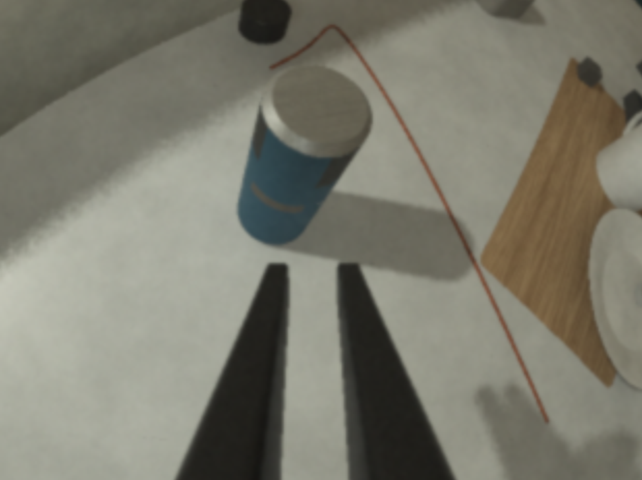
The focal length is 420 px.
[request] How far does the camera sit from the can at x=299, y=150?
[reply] 17.7 centimeters
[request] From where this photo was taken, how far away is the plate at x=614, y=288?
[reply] 37.7 centimeters
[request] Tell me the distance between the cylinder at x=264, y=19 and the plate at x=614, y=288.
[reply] 44.1 centimeters
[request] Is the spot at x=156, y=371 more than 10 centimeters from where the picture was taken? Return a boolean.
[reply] true
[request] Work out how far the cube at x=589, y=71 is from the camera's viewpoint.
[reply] 47.4 centimeters
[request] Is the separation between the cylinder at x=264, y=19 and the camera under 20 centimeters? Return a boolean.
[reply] false
